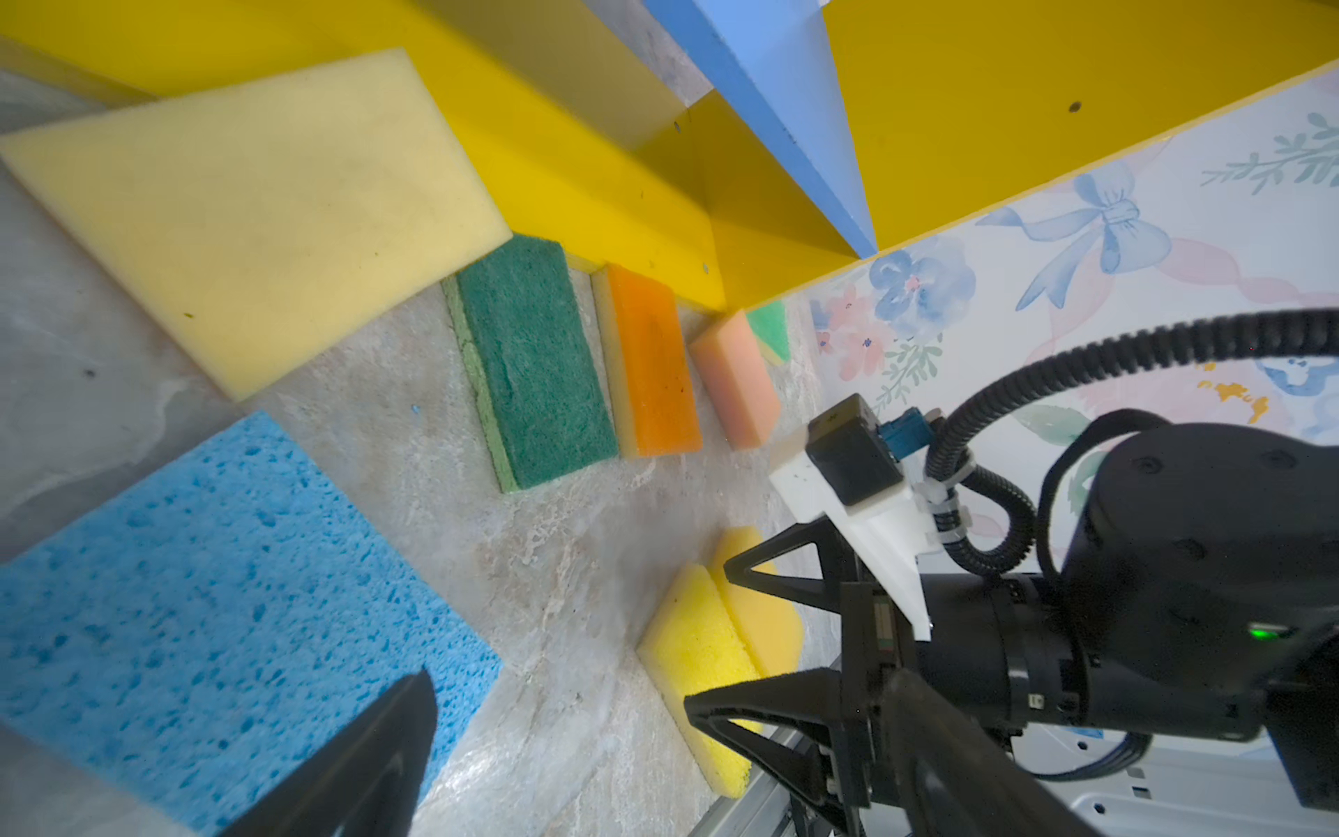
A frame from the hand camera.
**Placing cropped thumbnails of the orange sponge at <727, 356> and the green sponge at <509, 298> side by side in their original left-to-right order, which would be at the right end, the orange sponge at <727, 356> or the green sponge at <509, 298>?**
The orange sponge

**Which edge should a side-to-side scan start from, left or right, if the green sponge at <509, 298> is meant to come ahead of the orange sponge at <727, 356>?**
Left

